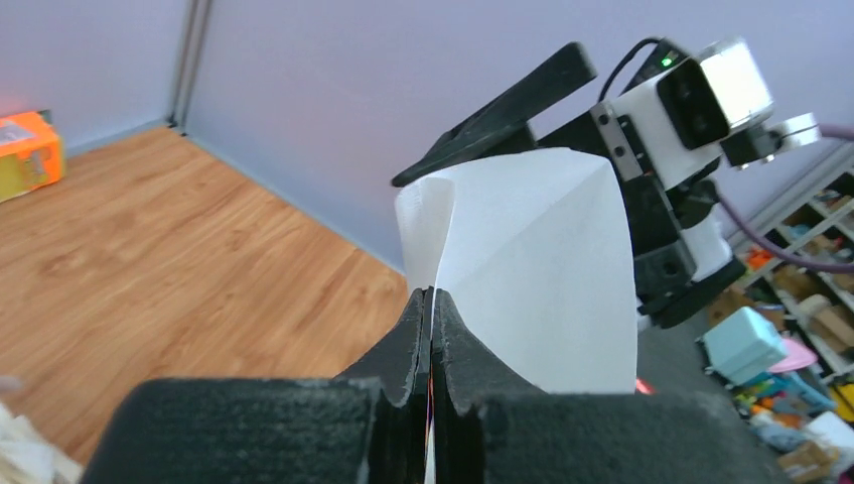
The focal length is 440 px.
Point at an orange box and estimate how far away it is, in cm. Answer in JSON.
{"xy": [30, 141], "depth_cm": 57.1}
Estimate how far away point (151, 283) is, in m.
0.599
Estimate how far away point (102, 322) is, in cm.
53.1
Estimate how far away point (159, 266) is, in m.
0.624
